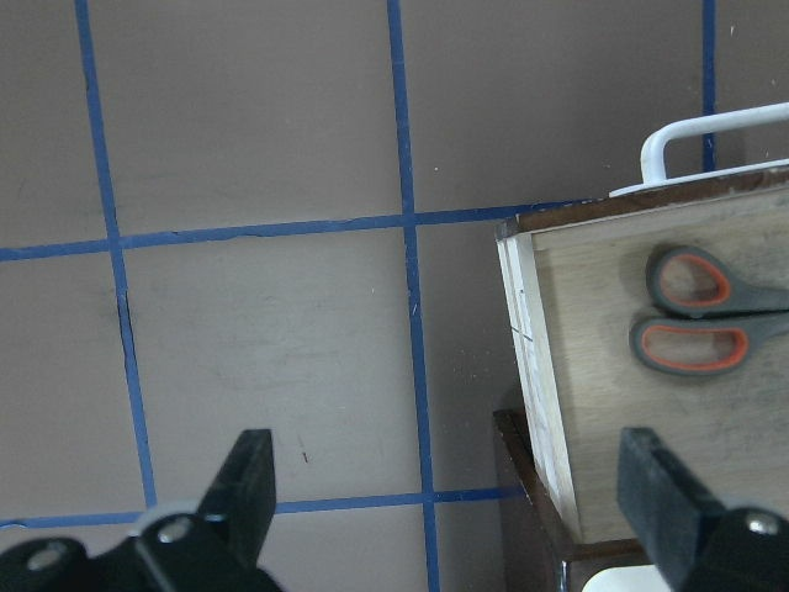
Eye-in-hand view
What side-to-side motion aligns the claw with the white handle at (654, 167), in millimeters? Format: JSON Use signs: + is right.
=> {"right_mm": 119}
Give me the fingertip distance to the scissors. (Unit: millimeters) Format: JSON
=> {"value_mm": 267}
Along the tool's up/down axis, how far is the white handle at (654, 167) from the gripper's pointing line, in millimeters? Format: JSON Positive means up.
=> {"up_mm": 74}
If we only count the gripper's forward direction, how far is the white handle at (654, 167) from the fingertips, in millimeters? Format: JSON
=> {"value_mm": 172}
